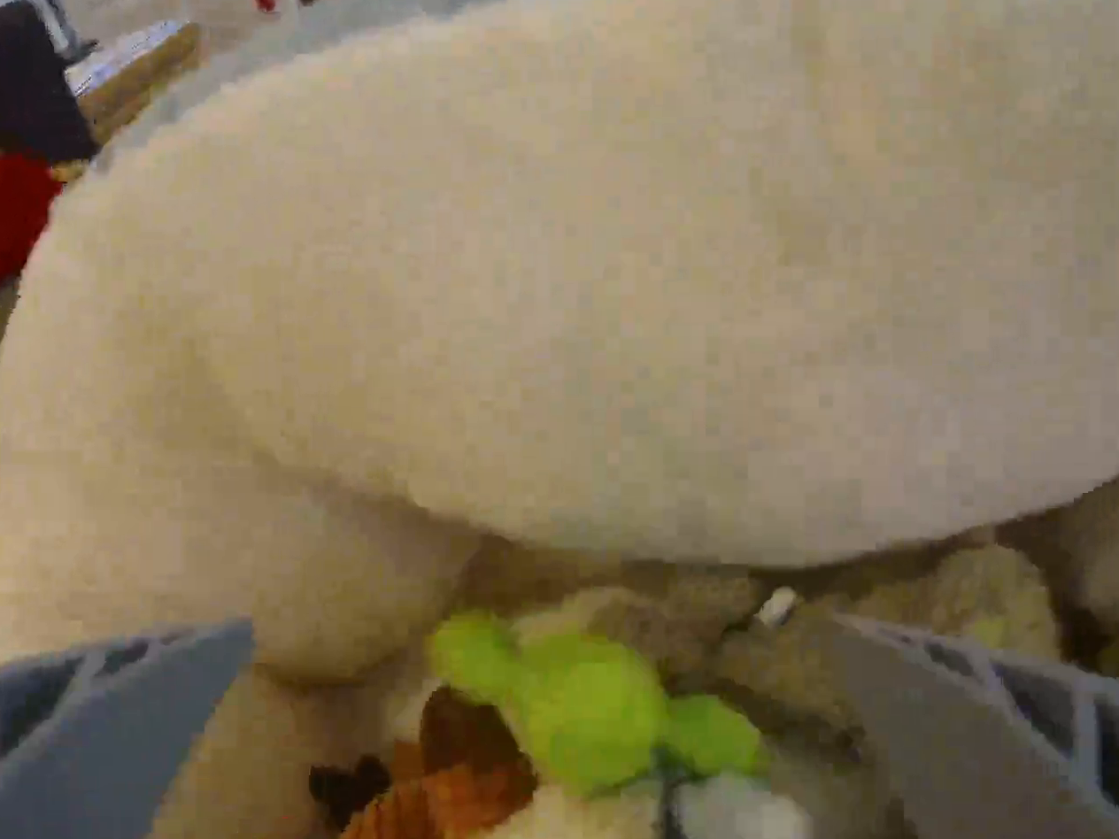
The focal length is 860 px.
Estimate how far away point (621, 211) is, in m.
0.186
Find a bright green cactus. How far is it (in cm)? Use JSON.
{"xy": [594, 719], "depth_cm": 18.7}
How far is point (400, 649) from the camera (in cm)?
33.1
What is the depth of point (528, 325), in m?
0.200
